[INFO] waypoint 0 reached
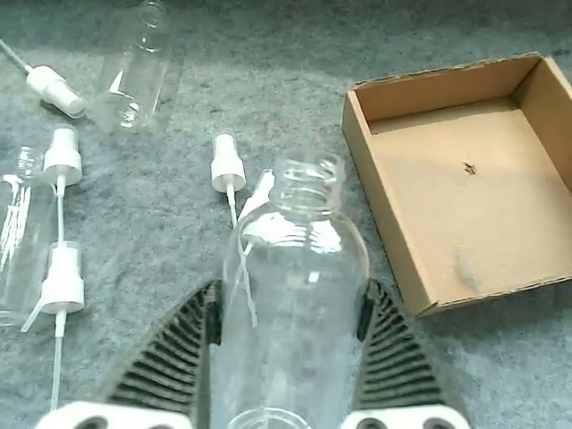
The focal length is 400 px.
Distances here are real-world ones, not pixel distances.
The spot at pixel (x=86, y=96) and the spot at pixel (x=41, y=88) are 0.031 m apart.
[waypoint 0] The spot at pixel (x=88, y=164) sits 0.296 m from the camera.
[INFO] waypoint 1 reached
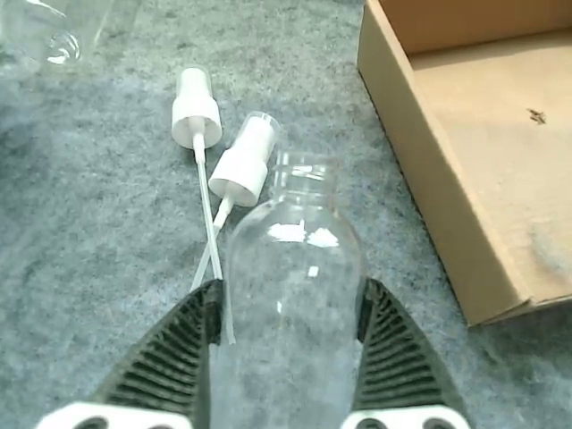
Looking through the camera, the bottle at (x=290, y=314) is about 0.113 m away.
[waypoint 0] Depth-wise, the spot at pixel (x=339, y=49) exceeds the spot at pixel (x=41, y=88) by 0.050 m.
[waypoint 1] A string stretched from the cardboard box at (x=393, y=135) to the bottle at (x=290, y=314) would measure 0.114 m.
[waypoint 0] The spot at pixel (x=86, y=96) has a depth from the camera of 0.323 m.
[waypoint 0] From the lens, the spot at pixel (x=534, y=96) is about 0.311 m away.
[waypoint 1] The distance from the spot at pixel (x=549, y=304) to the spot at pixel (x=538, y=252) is 0.051 m.
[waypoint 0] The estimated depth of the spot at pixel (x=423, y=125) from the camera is 0.318 m.
